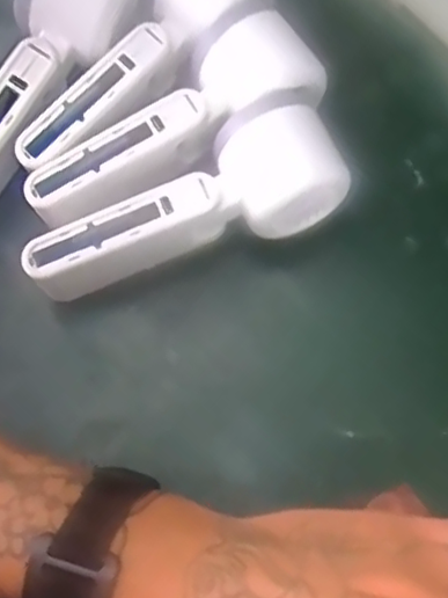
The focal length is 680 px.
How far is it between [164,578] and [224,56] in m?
0.254

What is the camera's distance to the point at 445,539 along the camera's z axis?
0.262m

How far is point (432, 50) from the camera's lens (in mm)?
413

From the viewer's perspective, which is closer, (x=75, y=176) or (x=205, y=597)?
(x=205, y=597)

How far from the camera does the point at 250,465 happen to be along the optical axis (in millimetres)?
342

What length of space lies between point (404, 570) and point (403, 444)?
0.347ft

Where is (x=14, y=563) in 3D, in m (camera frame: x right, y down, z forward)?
(-0.081, 0.102, 0.257)

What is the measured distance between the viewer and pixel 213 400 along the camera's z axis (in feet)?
1.169

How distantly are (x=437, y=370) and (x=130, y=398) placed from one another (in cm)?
16.2

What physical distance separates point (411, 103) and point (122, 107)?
166mm

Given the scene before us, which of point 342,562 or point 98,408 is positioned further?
point 98,408

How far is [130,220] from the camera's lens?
342 mm

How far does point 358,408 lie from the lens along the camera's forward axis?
0.349 meters

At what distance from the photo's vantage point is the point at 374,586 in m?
0.233

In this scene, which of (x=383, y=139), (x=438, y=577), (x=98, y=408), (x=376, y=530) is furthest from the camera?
(x=383, y=139)

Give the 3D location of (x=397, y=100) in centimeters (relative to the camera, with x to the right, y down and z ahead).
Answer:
(10.0, -11.4, 40.1)

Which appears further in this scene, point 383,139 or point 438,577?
point 383,139

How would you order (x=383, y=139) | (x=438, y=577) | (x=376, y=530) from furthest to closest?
(x=383, y=139), (x=376, y=530), (x=438, y=577)

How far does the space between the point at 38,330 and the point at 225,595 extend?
7.08 inches

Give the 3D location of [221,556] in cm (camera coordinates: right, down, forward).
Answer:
(-0.1, 9.8, 25.1)

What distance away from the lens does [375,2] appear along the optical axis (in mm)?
424

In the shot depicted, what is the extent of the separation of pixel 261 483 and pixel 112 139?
0.192 meters

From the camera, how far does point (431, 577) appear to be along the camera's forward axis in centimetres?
23.9
